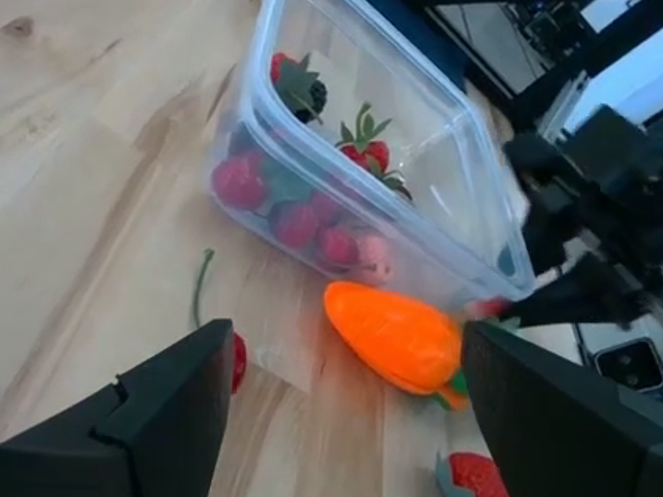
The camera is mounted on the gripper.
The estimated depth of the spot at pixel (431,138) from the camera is 33.4 centimetres.
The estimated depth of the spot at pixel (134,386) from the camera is 7.1 centimetres.
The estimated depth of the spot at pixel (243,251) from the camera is 20.1 centimetres.
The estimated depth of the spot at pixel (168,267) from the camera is 17.2 centimetres.
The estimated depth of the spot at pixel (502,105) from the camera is 51.8 centimetres.
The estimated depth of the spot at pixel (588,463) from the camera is 6.8 centimetres.
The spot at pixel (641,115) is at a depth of 176.3 centimetres.
